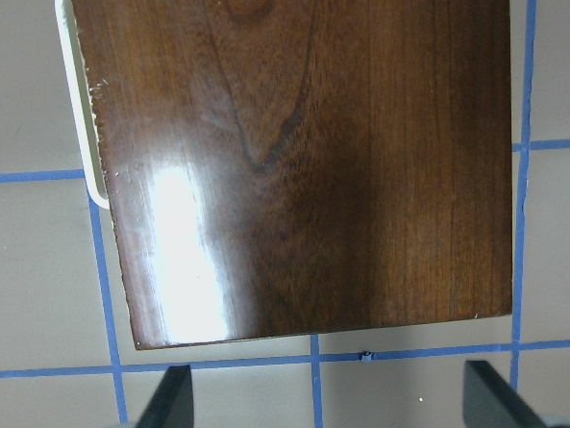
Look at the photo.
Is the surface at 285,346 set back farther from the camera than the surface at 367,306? yes
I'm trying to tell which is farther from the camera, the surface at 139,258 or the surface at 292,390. surface at 292,390
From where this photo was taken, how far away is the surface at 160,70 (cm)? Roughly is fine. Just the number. 27
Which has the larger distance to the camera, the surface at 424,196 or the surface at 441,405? surface at 441,405
